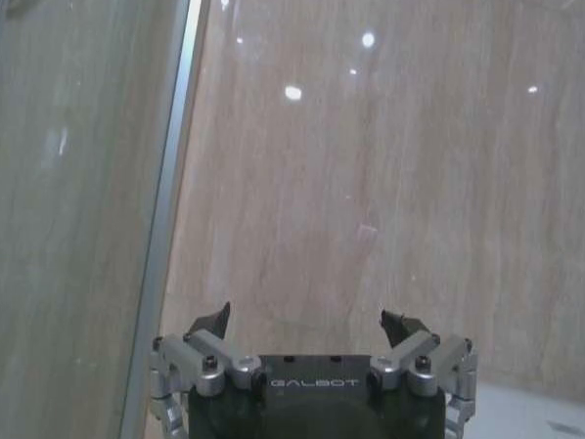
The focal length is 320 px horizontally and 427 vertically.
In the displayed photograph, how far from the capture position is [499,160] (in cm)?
64.5

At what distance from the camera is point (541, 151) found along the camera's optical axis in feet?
2.12

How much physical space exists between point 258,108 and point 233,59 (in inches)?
3.68

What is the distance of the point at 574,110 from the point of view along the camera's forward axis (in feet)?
2.16

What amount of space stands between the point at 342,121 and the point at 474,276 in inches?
13.64

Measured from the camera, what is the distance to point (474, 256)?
62.0cm

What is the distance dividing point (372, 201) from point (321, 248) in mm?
125

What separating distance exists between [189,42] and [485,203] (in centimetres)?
62.9

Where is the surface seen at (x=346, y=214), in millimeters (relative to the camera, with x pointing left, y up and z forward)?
(-106, 7, 627)

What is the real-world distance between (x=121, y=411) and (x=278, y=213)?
36.2cm

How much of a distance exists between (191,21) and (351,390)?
2.050 feet

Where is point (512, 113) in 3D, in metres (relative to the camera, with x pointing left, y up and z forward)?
(-0.460, 0.166, 0.658)

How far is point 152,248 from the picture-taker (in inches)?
21.33

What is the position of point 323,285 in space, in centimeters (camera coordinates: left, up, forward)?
(-5.7, -9.4, 60.6)

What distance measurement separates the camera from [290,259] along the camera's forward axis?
61.0cm

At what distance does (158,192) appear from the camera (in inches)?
21.98

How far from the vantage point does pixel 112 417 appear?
0.50 m

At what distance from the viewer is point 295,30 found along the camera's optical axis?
663 mm
